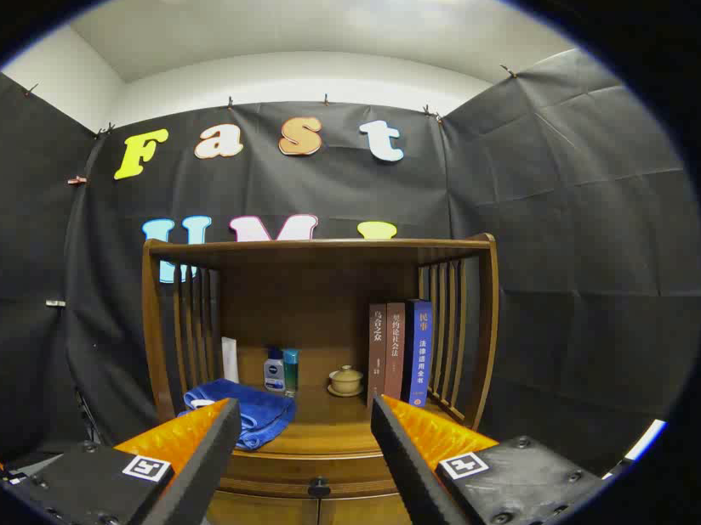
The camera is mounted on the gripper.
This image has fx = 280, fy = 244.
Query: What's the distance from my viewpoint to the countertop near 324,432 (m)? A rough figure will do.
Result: 0.41m.
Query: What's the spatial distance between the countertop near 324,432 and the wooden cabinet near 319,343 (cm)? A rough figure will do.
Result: 30cm.
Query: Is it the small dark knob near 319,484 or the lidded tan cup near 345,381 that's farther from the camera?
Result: The lidded tan cup.
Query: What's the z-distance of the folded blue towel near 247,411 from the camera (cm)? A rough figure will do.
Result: 38cm.
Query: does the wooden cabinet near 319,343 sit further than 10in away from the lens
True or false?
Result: True.
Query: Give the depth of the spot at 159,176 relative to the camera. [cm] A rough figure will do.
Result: 100cm.
